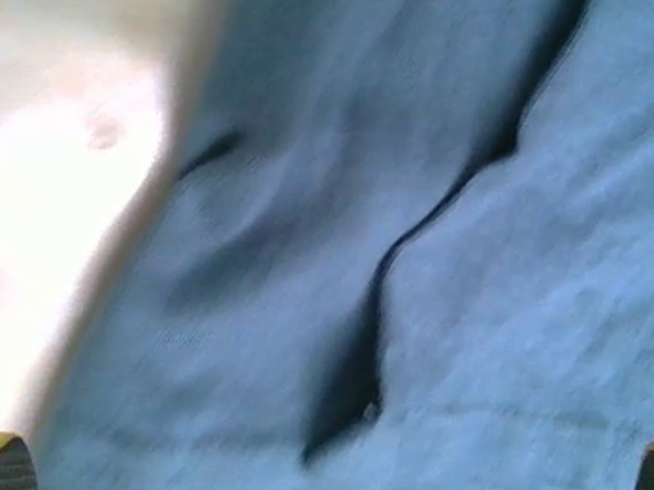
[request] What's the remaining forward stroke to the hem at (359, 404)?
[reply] approximately 0.045 m
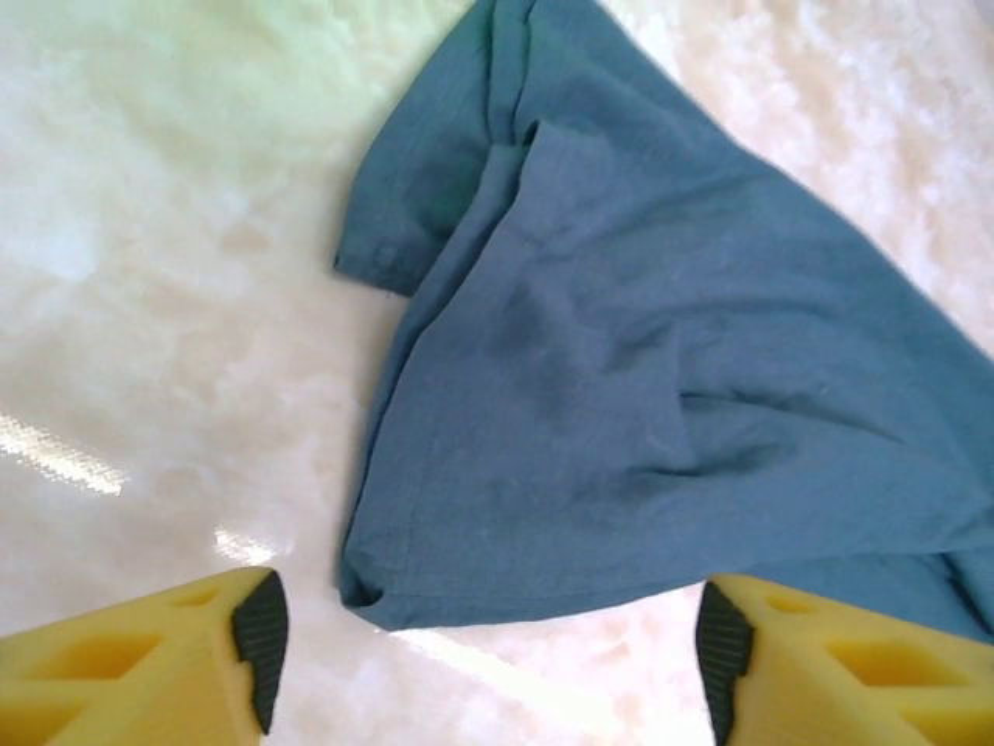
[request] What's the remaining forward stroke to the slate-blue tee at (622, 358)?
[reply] approximately 0.129 m
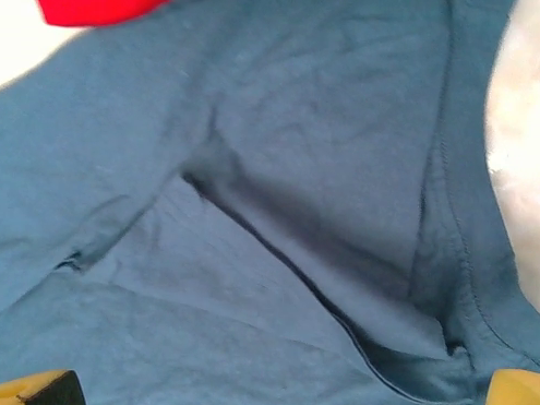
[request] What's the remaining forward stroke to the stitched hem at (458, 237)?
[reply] approximately 0.104 m
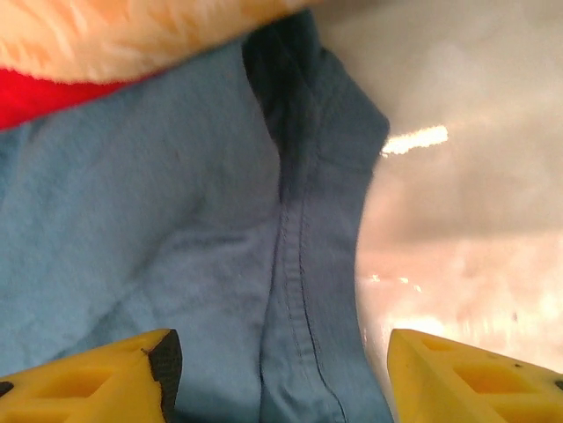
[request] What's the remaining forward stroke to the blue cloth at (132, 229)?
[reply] approximately 0.017 m
